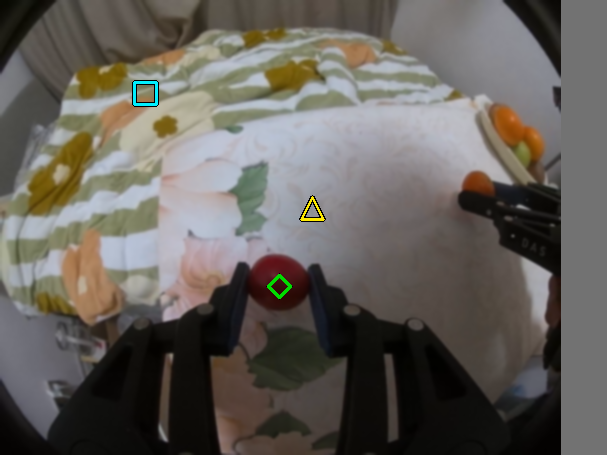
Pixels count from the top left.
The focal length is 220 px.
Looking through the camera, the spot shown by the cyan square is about 52.5 cm away.
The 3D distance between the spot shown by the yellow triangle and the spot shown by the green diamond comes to 8.5 cm.
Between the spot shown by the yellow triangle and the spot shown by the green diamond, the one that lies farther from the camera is the spot shown by the yellow triangle.
